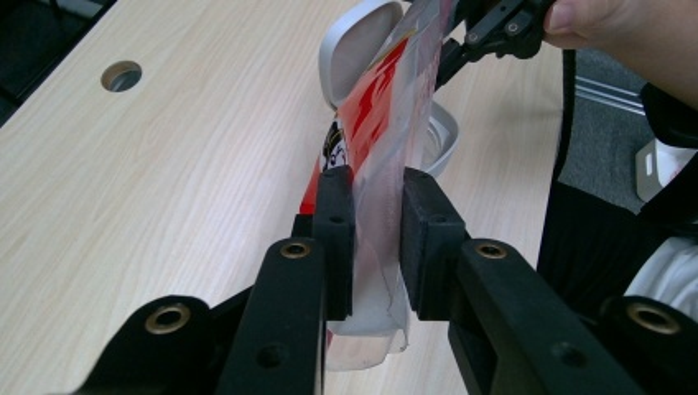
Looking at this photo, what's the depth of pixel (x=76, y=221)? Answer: 36.1 cm
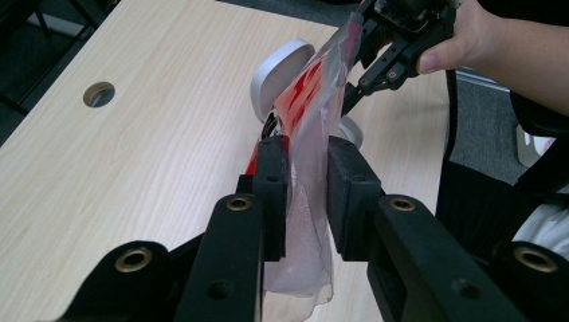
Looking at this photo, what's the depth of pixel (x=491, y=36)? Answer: 26.7 cm
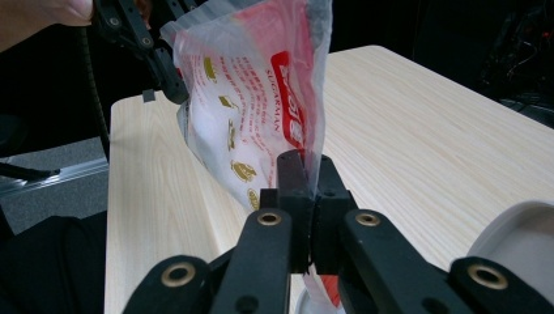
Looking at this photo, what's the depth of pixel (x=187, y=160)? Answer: 38.9 cm
